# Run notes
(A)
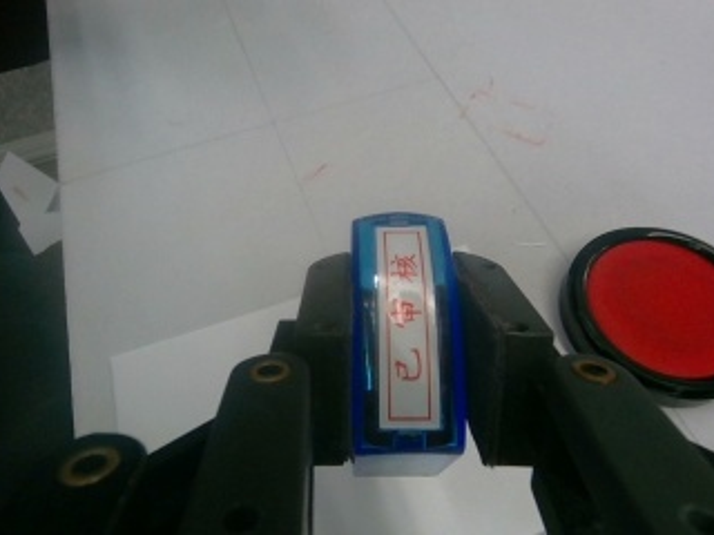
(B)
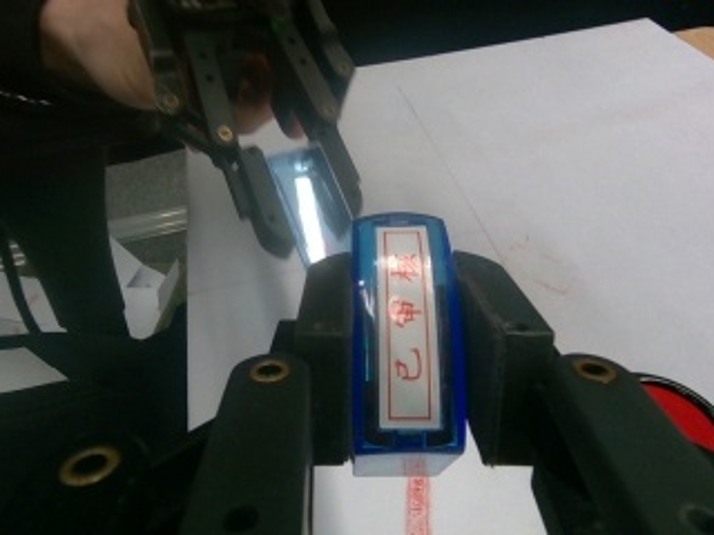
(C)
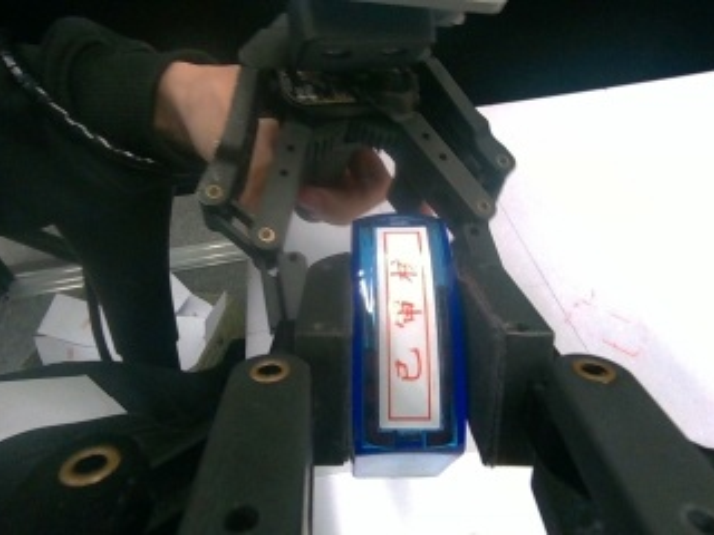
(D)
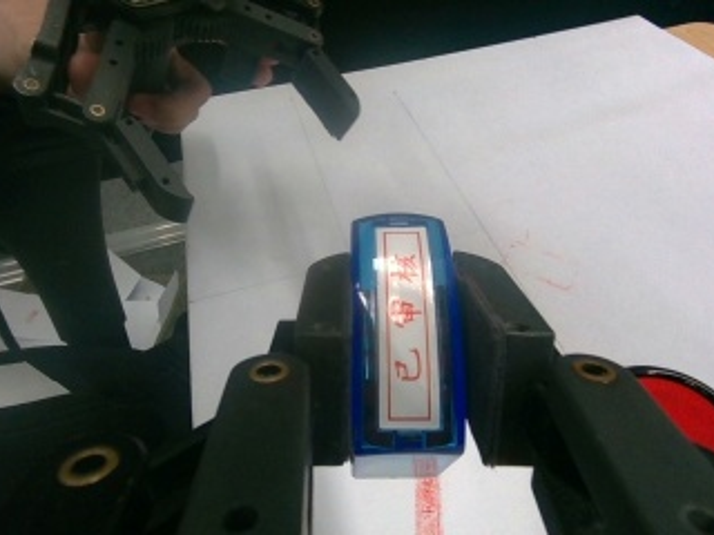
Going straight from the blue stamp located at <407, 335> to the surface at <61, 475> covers 5.1 cm.
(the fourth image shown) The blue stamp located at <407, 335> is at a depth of 8.1 cm.
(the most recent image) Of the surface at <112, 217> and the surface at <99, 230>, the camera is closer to the surface at <99, 230>.
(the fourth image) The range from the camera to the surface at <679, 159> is 35.9 cm.
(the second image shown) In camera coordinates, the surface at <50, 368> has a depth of 32.8 cm.
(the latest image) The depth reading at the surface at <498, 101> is 42.9 cm.
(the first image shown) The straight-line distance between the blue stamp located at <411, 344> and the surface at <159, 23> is 30.0 cm.
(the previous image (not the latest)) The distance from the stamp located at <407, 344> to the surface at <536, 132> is 42.4 cm.
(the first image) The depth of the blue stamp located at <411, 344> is 7.3 cm.
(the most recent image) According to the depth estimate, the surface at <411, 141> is 39.9 cm from the camera.
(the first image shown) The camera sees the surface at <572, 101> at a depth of 24.8 cm.
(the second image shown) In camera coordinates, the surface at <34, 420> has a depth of 26.0 cm.
